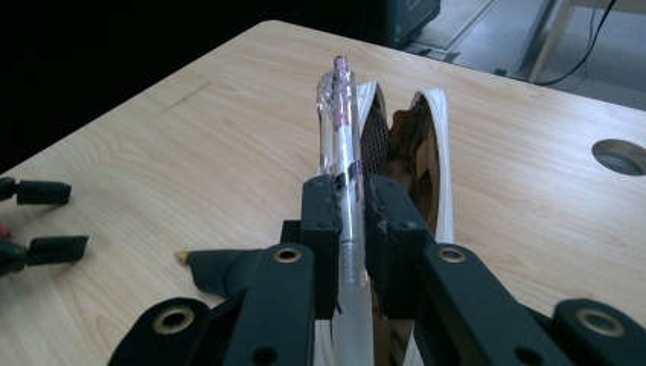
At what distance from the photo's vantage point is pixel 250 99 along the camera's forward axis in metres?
0.436

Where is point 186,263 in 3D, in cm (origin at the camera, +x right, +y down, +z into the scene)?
(-11.4, 6.8, 27.9)

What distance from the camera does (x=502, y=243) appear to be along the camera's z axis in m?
0.266

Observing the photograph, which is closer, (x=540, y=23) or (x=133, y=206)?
(x=133, y=206)

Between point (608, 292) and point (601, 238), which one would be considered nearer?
point (608, 292)

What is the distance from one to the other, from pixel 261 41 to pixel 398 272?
0.544m

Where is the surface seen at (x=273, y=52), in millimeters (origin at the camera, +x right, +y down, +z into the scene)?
(-76, -203, 516)

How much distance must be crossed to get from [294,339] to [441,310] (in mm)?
30

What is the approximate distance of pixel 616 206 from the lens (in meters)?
0.277

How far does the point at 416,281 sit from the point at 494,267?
0.699ft

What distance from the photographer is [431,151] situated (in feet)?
0.663

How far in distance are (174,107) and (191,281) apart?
0.872 feet

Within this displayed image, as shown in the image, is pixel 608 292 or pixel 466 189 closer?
pixel 608 292

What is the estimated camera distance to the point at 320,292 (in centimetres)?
7.8

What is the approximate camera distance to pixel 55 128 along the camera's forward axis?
71.9cm

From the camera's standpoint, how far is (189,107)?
1.441ft

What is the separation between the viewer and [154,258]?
28.9 centimetres

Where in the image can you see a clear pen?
(338, 115)
